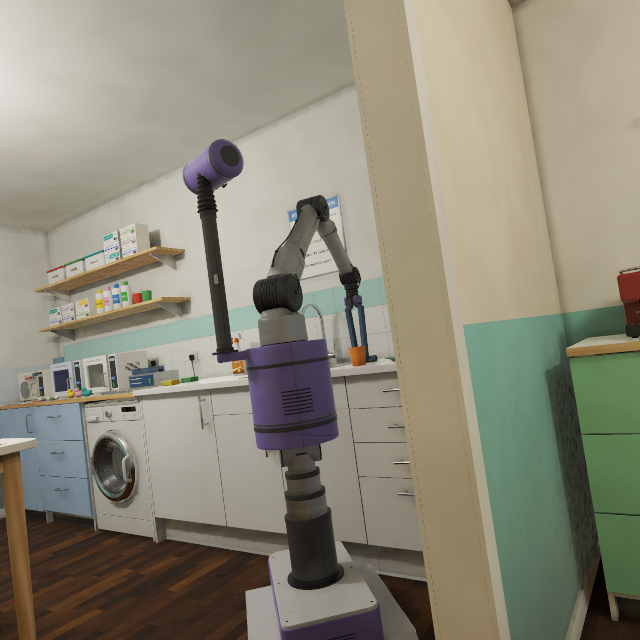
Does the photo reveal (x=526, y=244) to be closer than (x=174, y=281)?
Yes

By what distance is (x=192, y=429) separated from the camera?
275.4 centimetres

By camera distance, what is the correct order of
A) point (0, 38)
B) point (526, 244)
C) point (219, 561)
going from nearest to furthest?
point (526, 244), point (0, 38), point (219, 561)

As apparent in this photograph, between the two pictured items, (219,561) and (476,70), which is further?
(219,561)

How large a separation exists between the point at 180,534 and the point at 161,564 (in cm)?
31.3

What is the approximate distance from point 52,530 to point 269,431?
2.776m

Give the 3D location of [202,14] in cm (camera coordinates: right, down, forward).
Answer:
(-48.5, -126.1, 206.4)

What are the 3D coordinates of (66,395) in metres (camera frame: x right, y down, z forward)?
(-1.943, 0.579, 3.832)

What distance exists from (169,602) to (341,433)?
105.3 cm

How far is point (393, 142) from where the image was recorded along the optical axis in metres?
1.112

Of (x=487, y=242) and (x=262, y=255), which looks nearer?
(x=487, y=242)

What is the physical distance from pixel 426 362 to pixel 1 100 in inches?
101.30

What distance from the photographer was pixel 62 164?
10.820 ft

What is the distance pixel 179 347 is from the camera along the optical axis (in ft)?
12.048

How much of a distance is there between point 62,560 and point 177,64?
9.101 feet

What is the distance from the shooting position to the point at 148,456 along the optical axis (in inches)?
117.45

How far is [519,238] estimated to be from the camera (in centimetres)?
174.2

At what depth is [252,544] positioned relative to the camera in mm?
2613

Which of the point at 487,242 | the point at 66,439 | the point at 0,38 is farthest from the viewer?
the point at 66,439

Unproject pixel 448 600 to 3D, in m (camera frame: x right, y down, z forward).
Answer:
(0.275, 0.601, 1.071)

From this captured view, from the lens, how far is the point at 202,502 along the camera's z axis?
272.6 cm

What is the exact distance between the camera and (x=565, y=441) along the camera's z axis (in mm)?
1884

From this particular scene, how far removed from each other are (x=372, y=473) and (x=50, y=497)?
273.8 centimetres
